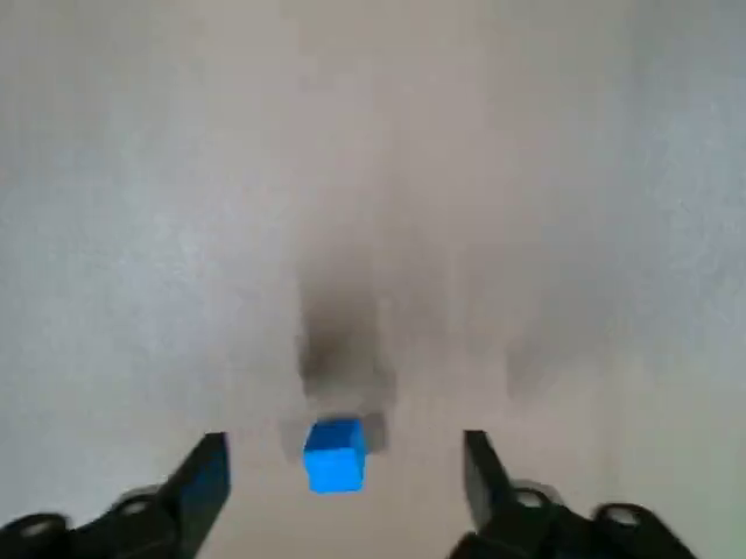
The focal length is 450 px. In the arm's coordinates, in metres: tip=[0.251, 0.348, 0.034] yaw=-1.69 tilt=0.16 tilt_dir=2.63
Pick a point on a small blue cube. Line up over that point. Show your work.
Small blue cube: pixel (335, 445)
Where the gripper would land: (359, 392)
Offset right in the image ≈ -0.007 m
Offset up in the image ≈ -0.009 m
Image right, in the arm's axes = (cos(yaw), sin(yaw)) = (cos(-1.69), sin(-1.69)) = (-0.119, -0.993)
Image up, in the arm's axes = (-sin(yaw), cos(yaw)) = (0.993, -0.119)
Move = offset right × image right + offset up × image up = -0.007 × (-0.119, -0.993) + (-0.009) × (0.993, -0.119) = (-0.008, 0.008) m
Target = tip + move = (0.251, 0.348) + (-0.008, 0.008) = (0.243, 0.356) m
Length of the move = √((-0.008)² + 0.008²) = 0.011 m
Lined up before moving (within 0.02 m)? 0.011 < 0.02, so yes
